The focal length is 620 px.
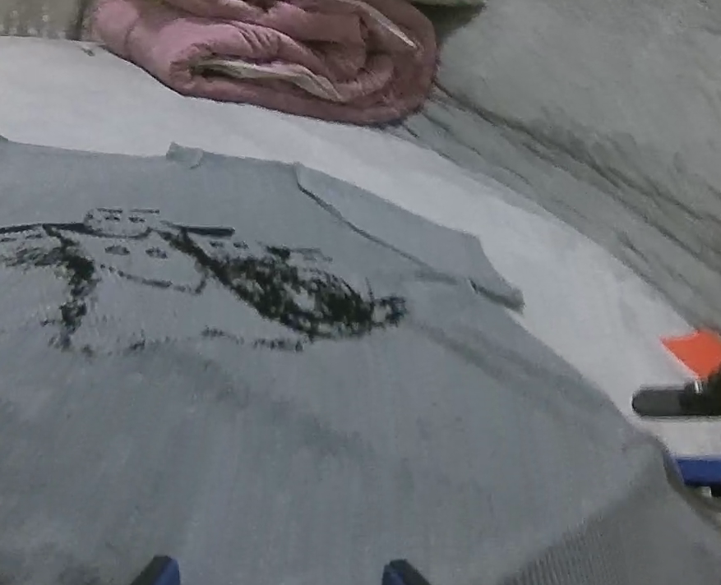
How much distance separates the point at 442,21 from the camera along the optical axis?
114.4 cm

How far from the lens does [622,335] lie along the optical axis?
0.519 meters

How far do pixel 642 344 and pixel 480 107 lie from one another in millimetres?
649

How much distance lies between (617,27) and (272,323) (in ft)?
2.966

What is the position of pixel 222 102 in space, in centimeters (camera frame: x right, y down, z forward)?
(-20.2, -30.2, 90.5)

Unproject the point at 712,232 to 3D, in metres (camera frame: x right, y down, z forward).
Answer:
(0.458, -0.102, 0.706)

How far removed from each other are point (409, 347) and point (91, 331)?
0.162 m

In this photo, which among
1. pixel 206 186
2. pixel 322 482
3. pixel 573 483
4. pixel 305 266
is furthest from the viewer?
pixel 206 186

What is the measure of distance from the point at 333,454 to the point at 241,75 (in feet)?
2.811

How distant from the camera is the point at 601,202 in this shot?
0.839 meters

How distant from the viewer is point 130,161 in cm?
46.8

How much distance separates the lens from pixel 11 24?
190.4 centimetres

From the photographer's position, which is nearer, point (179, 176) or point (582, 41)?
point (179, 176)

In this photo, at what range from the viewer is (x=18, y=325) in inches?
8.23

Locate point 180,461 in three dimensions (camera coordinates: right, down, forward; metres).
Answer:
(-0.057, 0.052, 0.182)

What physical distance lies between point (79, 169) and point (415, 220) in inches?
11.52

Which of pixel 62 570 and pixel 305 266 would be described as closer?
pixel 62 570

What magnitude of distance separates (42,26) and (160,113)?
1802 millimetres

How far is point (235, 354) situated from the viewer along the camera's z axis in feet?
0.814

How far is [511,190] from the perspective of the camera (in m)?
0.927

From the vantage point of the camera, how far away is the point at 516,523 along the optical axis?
0.682 feet

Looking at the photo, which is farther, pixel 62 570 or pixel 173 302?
pixel 173 302

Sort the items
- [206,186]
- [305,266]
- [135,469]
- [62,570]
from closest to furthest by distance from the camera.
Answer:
[62,570], [135,469], [305,266], [206,186]
